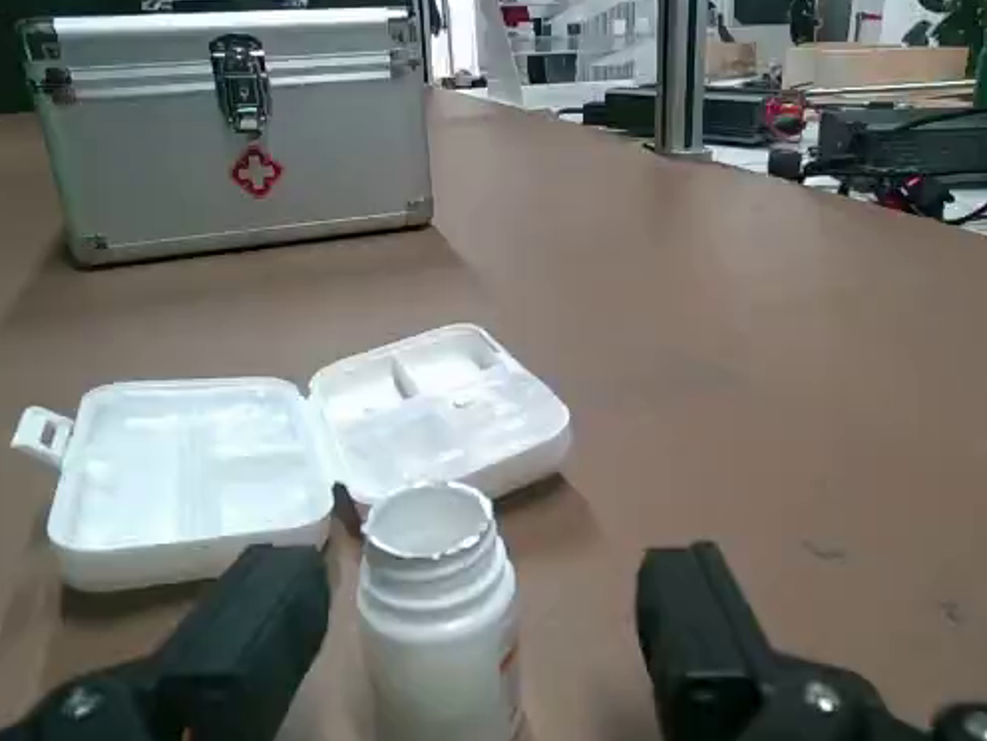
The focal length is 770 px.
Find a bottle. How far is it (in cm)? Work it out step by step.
Pixel: (434, 630)
Edge pixels: (362, 633), (517, 627)
Span in the image = √((517 - 362)² + (633 - 627)²) = 155 px
True span ≈ 3.1 cm
Depth = focal length × true span / span in the image = 770 × 3.1 / 155 = 15.4 cm
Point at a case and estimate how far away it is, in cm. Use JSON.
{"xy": [231, 124], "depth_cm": 50.7}
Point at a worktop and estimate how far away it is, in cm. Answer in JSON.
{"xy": [787, 351], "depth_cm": 35.8}
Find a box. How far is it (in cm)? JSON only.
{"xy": [309, 451], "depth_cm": 26.1}
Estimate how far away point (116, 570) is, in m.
0.199
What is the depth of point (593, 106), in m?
1.165
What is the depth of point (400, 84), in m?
0.541
